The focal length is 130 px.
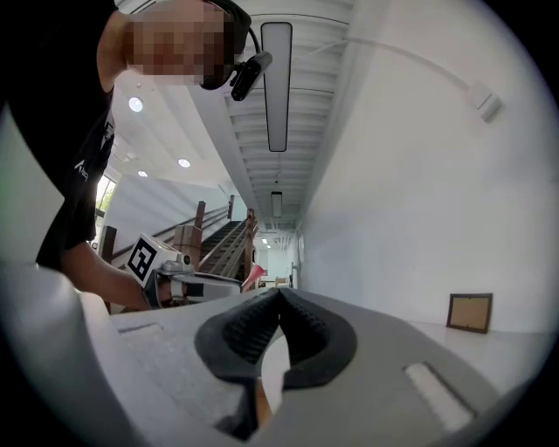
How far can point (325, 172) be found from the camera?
1607 mm

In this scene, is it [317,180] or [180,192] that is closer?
[317,180]

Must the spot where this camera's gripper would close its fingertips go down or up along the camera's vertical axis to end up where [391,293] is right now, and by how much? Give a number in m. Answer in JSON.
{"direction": "down", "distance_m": 0.328}

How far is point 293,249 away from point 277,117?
3.91 m

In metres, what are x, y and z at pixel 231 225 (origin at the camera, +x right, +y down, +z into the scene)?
(-1.941, 0.143, 5.107)

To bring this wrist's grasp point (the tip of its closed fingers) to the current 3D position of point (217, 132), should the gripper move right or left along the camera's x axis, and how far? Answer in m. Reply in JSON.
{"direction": "left", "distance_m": 0.730}

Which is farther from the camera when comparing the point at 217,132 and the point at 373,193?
the point at 217,132

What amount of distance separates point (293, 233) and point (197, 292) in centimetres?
449.8

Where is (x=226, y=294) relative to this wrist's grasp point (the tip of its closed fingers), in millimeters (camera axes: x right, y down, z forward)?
(-74, 58, 73)

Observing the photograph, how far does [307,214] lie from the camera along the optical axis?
108.58 inches

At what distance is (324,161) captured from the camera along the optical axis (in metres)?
1.60

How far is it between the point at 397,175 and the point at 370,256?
0.52 metres

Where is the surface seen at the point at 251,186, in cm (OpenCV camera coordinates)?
(-58.5, -76.5, 272.8)

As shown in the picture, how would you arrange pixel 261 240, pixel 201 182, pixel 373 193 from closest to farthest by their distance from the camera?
pixel 373 193, pixel 201 182, pixel 261 240

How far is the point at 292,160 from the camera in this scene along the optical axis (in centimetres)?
207.1

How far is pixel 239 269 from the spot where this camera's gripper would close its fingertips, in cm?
304.8

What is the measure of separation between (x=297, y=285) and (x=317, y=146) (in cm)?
392.1

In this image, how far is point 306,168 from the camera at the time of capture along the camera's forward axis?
7.413ft

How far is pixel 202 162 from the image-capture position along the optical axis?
2.94m

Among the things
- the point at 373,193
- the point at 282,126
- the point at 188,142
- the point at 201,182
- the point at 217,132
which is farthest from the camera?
the point at 201,182

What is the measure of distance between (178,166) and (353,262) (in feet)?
14.15

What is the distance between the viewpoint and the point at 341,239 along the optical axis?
1.20 metres

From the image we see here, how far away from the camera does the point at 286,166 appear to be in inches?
87.38

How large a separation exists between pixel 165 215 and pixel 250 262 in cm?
211.3

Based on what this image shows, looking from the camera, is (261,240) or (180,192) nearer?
(180,192)

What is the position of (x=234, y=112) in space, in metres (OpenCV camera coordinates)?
(-0.537, -1.319, 1.261)

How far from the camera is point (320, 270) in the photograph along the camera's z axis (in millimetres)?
1904
